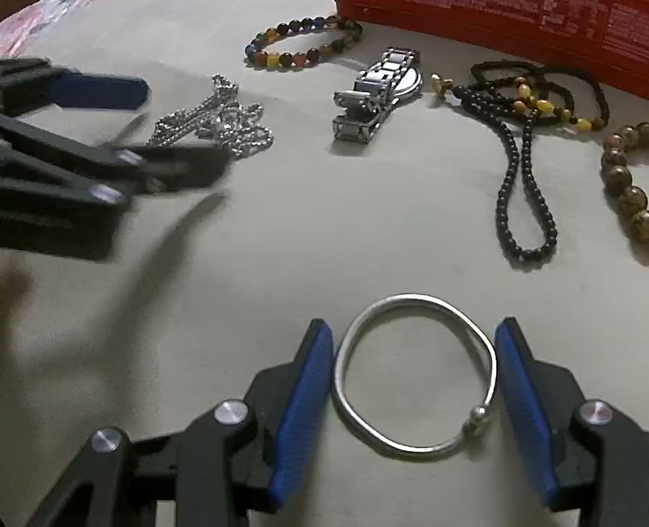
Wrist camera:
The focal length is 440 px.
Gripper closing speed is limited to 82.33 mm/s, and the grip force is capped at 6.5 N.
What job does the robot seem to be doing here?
Picking up or sorting jewelry
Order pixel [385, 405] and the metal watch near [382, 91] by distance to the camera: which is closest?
The nearer to the camera, of pixel [385, 405] and the metal watch near [382, 91], is pixel [385, 405].
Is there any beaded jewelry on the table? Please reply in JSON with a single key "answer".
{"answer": "yes"}
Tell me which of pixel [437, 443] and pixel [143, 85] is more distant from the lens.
Depth comparison of pixel [437, 443] and pixel [143, 85]: the farther is pixel [143, 85].
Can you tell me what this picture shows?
Black grippers with blue pads work over a pale surface scattered with jewelry, including beaded strands, a silver chain, a wristwatch and a silver ring-shaped bangle, with something red at the back.
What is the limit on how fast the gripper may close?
The gripper's closing speed is limited to 82.33 mm/s.
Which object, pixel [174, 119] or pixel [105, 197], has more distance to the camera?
From the camera's viewpoint, the farther of pixel [174, 119] and pixel [105, 197] is pixel [174, 119].
